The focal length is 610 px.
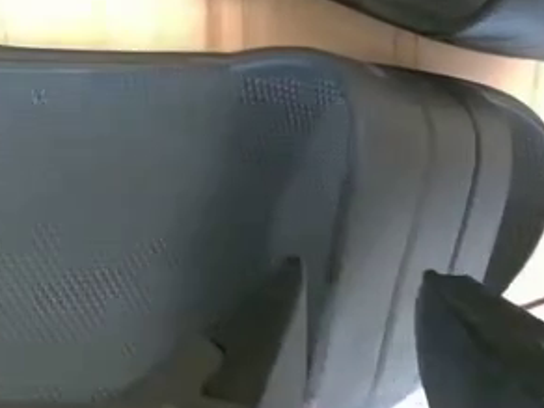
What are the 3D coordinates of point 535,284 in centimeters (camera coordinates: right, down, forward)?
(11.4, 3.4, 25.6)

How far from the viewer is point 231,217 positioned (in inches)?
5.14

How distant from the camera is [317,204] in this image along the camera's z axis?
4.82 inches

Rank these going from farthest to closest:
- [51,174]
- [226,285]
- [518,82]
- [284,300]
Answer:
1. [518,82]
2. [226,285]
3. [51,174]
4. [284,300]

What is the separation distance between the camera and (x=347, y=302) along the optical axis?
0.122m

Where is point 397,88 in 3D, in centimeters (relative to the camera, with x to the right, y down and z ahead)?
(2.8, -2.5, 13.0)

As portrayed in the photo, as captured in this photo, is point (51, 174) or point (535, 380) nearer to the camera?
point (535, 380)

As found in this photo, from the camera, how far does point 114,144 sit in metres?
0.116

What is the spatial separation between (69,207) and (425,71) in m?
0.109

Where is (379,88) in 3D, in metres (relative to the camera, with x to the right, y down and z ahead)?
(0.022, -0.024, 0.122)

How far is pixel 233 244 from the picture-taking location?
0.133 metres

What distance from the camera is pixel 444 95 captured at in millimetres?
145

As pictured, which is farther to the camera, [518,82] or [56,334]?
[518,82]

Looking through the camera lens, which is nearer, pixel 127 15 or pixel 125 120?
pixel 125 120

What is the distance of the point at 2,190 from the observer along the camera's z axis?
0.108 metres

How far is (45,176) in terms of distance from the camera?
11.1 centimetres

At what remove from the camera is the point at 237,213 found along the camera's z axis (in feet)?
0.428

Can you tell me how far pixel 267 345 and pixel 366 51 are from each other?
0.126m

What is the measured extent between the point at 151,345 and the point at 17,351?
2.7cm

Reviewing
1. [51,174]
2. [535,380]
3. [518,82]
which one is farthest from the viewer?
[518,82]

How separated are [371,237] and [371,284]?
0.010 meters

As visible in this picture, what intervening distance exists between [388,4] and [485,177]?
49 mm

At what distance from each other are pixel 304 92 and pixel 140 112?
1.27 inches
